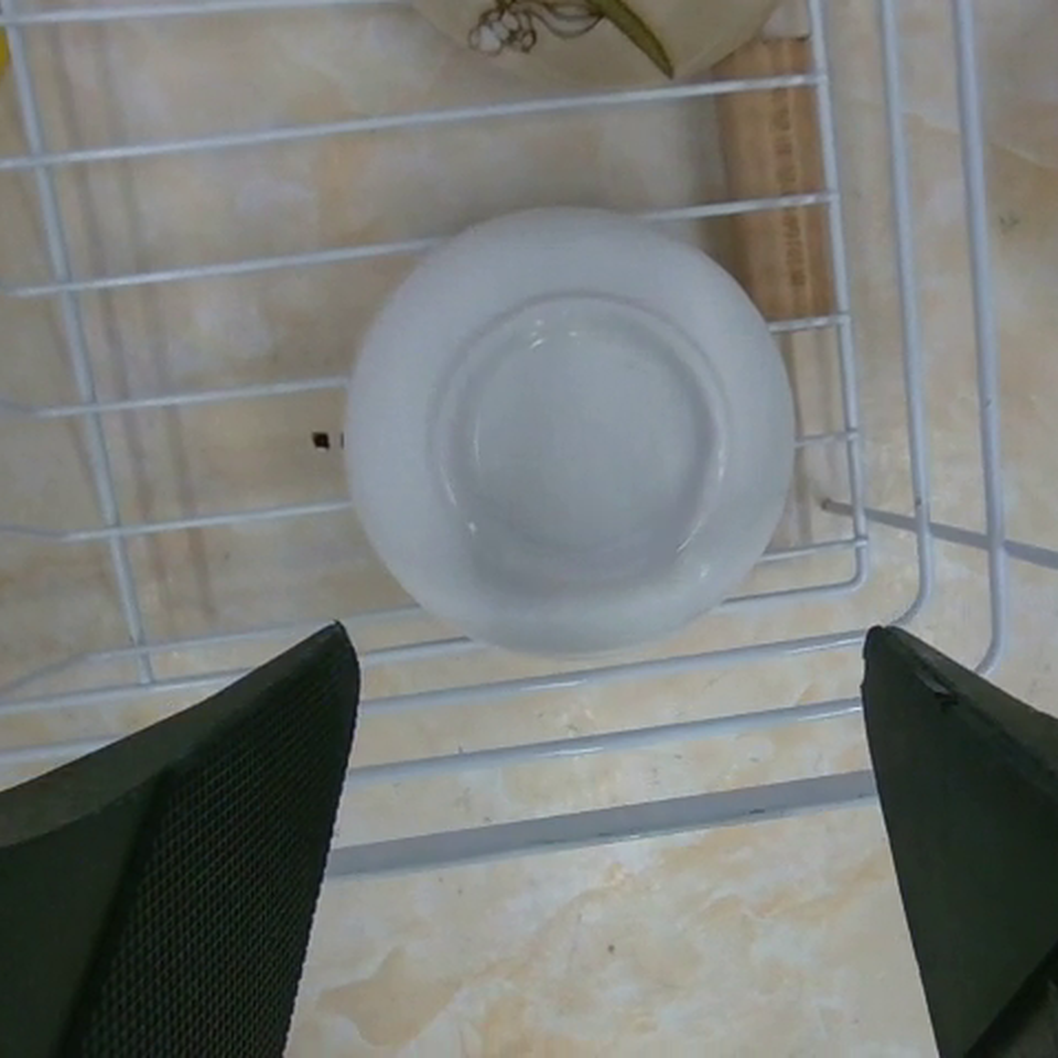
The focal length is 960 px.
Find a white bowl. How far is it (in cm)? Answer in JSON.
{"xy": [571, 419], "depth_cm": 19.1}
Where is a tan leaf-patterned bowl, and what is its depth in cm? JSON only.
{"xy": [571, 42], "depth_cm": 20.9}
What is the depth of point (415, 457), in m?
0.191
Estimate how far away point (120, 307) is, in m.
0.253
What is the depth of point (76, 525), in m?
0.260
